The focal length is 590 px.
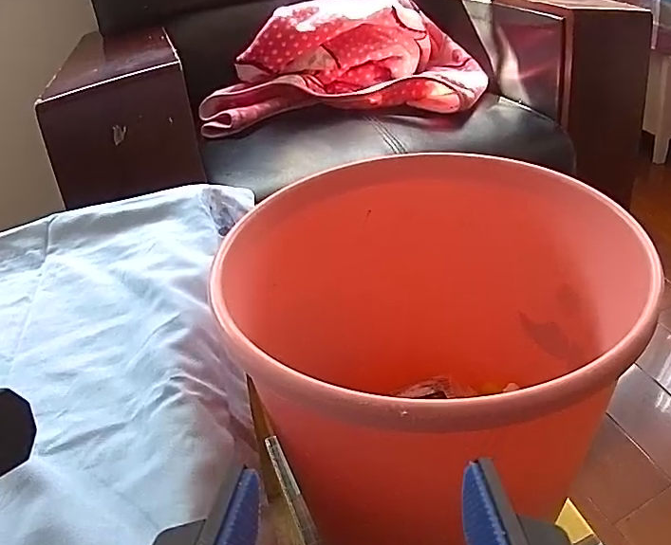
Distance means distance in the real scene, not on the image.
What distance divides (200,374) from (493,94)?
2.882 ft

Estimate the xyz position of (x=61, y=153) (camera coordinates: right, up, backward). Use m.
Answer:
(-0.325, 0.147, -0.632)

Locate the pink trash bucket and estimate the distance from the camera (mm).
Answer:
(434, 307), 420 mm

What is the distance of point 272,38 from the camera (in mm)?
906

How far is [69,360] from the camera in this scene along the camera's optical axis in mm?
309

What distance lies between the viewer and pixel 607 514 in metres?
0.669

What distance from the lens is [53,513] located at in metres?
0.212

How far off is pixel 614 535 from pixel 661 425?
0.222 meters

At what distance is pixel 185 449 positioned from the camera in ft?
0.760

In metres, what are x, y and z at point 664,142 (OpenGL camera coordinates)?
(0.961, 0.405, -1.504)

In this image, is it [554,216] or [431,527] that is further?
[554,216]

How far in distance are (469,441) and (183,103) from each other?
57.0 centimetres

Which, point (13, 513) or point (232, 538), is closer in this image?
point (232, 538)

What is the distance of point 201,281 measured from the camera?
0.347 metres

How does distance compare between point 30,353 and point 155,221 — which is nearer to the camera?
point 30,353

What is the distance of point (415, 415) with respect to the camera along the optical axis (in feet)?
0.643

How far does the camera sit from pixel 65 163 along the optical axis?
640 millimetres

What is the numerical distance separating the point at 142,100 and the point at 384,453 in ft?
1.833
